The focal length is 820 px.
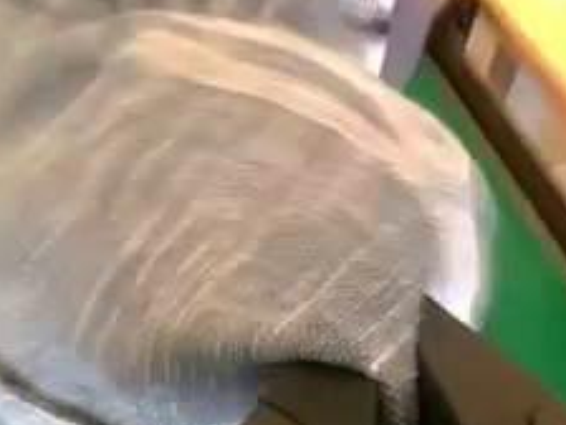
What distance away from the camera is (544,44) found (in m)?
0.67

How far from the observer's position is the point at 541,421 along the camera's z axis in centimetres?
7.2

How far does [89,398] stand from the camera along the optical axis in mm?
112

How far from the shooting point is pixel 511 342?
1.764 ft

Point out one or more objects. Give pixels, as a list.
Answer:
- shirt (246, 325)

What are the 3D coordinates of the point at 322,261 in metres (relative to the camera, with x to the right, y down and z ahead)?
(0.005, 0.006, 0.099)

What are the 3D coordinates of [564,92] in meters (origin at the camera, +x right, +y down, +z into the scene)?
(0.223, -0.095, 0.644)

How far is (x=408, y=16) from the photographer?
0.58 m

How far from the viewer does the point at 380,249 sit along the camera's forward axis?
0.10 meters

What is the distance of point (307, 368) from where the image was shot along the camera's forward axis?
8.4 cm

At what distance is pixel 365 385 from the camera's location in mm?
81
